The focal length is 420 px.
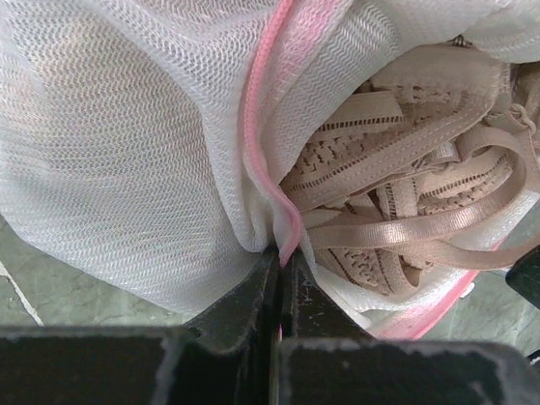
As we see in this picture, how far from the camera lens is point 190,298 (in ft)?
0.417

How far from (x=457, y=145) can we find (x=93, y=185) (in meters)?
0.098

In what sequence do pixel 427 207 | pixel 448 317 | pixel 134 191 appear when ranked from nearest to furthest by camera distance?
pixel 134 191, pixel 427 207, pixel 448 317

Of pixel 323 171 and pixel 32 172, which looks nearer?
pixel 32 172

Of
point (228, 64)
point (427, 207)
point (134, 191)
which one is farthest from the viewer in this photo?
point (427, 207)

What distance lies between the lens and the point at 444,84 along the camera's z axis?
107 mm

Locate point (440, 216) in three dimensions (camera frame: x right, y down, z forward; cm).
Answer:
(5.3, 0.4, 12.5)

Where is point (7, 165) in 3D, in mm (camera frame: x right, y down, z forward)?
(-58, -8, 97)

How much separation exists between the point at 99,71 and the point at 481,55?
90mm

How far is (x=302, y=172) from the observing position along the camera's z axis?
0.403 ft

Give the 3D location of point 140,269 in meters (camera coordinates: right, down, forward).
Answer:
(-0.035, 0.018, 0.115)

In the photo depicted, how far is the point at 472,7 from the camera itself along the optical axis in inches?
3.35

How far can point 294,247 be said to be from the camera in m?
0.124

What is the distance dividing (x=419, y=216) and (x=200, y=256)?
0.067 metres

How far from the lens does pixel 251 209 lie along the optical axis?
110 millimetres

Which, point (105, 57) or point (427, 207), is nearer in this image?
point (105, 57)

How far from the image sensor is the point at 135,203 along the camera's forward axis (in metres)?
0.106

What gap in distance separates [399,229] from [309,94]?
0.055 metres

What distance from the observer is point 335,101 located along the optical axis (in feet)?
0.334

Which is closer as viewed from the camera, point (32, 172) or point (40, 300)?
point (32, 172)

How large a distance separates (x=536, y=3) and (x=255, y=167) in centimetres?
7.1

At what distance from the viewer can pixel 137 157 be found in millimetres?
99
